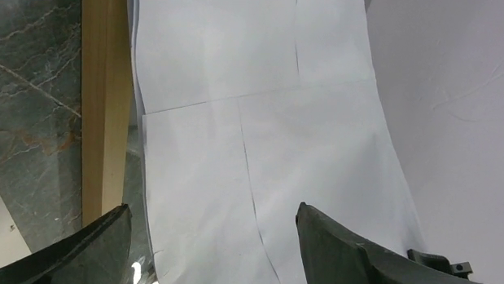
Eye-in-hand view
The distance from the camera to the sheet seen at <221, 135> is 223 millimetres.
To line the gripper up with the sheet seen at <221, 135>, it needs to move 4 millimetres right.
